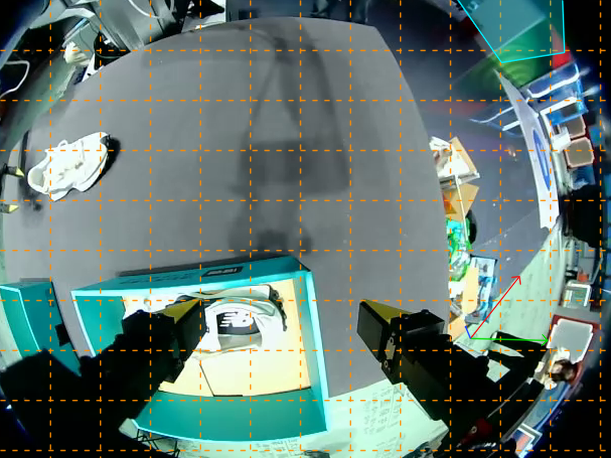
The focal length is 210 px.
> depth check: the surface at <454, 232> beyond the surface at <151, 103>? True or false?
True
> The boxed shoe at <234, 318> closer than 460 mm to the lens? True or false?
True
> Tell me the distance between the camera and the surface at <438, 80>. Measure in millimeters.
1559 mm
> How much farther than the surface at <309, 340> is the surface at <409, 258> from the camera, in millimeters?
131 mm
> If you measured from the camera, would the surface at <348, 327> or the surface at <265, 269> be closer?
The surface at <265, 269>
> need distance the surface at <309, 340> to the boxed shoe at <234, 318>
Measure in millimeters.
120 mm
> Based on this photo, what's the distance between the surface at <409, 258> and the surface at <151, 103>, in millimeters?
651 mm
